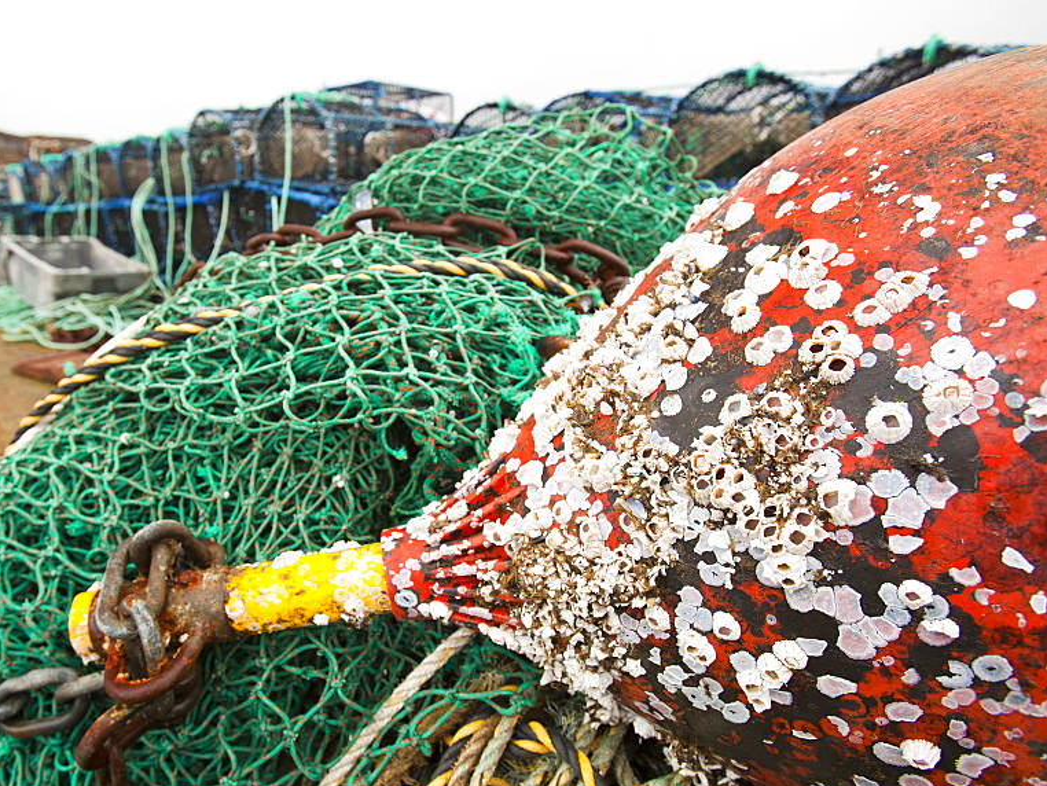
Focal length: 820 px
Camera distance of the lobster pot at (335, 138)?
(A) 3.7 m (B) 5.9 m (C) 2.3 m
C
